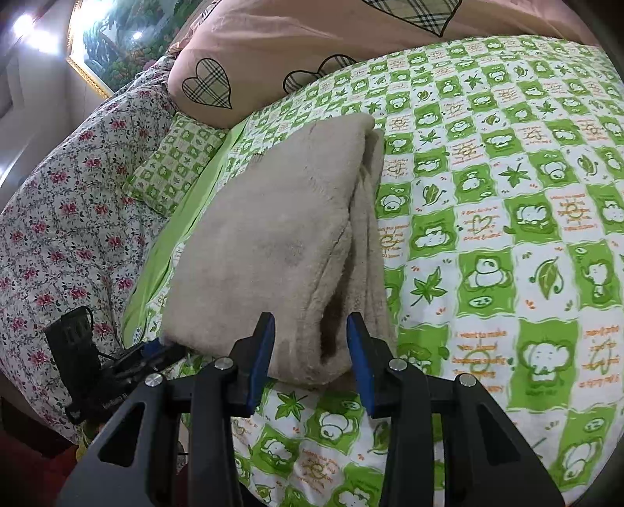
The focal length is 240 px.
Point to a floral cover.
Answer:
(58, 218)

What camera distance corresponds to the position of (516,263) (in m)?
0.104

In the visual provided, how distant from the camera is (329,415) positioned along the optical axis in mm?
139

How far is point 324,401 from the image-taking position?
147 mm

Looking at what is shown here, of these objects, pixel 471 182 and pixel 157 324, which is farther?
pixel 157 324

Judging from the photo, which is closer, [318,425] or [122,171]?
[318,425]

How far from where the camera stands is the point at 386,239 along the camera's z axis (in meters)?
0.196

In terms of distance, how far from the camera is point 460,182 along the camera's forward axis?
17.0 centimetres

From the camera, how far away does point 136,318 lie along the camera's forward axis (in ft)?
1.355

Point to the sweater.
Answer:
[280, 250]

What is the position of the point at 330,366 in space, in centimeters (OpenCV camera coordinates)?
(1.2, 6.0, 12.5)

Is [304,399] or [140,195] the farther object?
[140,195]

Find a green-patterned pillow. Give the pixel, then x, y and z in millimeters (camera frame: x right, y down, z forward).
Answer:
(175, 163), at (-423, -301, 630)

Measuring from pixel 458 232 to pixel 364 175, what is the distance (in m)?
0.091

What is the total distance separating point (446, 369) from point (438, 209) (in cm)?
12.5

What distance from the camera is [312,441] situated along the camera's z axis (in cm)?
13.3

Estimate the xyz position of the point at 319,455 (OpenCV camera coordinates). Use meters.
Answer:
(0.007, 0.134, 0.124)

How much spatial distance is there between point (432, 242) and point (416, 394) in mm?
128

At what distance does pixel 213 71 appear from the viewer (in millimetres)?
475

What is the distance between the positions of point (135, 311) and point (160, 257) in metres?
0.145
